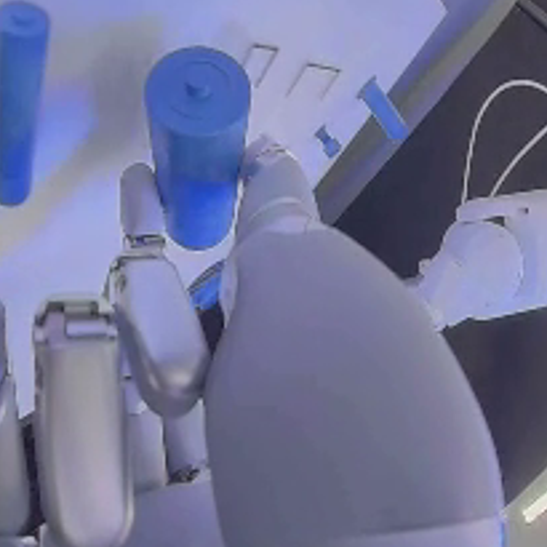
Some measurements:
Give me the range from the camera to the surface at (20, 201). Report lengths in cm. 9.1 cm, roughly.
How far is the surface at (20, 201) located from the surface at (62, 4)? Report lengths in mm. Somewhere around 49 mm.
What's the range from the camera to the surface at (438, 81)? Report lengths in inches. Approximately 20.9 in.
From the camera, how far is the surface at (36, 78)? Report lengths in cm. Somewhere near 6.9 cm.
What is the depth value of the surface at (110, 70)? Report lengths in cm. The depth is 10.2 cm.
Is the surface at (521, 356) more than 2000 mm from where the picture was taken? no
